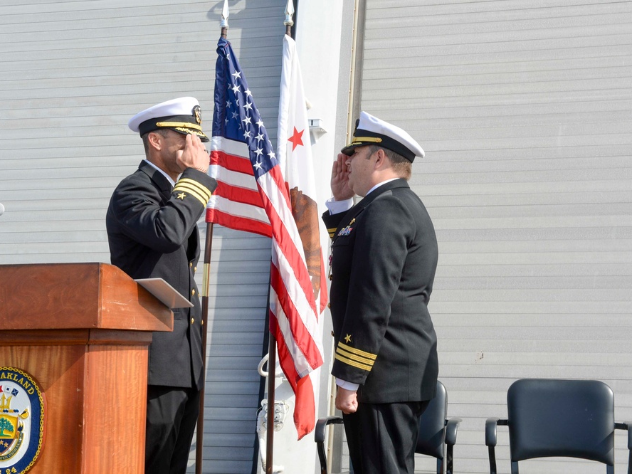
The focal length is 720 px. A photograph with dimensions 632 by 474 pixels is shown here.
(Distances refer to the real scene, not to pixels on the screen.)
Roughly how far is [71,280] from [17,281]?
12cm

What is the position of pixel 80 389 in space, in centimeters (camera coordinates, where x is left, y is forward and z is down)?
(52, 159, 33)

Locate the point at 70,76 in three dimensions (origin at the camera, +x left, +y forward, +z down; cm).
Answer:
(186, 550, -122)

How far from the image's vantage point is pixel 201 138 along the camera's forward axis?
2792 millimetres

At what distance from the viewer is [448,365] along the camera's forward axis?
4.39 metres

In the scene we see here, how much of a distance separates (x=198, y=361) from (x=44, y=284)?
1032 millimetres

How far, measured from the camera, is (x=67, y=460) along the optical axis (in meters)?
1.57

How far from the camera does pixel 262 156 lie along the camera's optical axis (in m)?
3.43

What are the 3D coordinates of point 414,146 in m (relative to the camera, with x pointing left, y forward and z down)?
(-0.37, 2.69, -0.34)

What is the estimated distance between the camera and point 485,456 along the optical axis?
13.9ft

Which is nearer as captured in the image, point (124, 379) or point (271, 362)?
point (124, 379)

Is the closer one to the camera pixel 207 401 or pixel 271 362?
pixel 271 362

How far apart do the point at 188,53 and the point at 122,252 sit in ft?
10.3

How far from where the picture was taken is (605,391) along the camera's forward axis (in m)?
3.56

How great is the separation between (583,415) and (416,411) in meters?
1.46

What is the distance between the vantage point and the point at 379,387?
241cm

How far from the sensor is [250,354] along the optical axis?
190 inches

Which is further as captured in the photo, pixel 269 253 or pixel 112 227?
pixel 269 253

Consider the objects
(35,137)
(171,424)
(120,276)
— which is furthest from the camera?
(35,137)

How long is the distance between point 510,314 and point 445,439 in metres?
1.16

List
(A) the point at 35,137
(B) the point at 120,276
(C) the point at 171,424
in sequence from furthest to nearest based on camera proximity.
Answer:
1. (A) the point at 35,137
2. (C) the point at 171,424
3. (B) the point at 120,276

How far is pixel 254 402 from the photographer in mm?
4764

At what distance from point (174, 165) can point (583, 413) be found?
2.34 m
